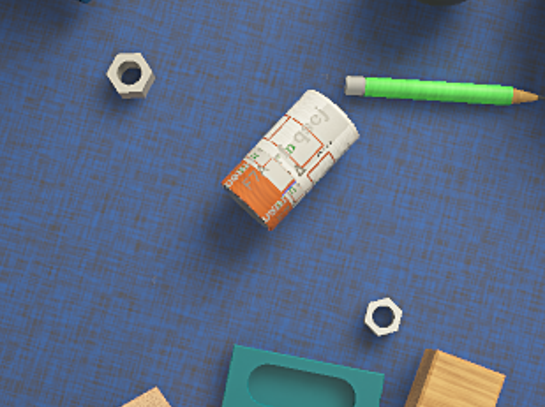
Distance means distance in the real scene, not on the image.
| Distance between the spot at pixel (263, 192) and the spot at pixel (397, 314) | 8.6cm |
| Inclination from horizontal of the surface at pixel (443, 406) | 0 degrees |
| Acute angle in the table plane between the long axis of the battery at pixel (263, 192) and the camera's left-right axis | 47 degrees |
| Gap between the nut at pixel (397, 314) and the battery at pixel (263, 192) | 5.7cm |
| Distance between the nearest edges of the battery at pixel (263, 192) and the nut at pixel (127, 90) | 6.1cm |
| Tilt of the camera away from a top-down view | 10 degrees |
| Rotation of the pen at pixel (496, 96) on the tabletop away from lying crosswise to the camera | 4 degrees |
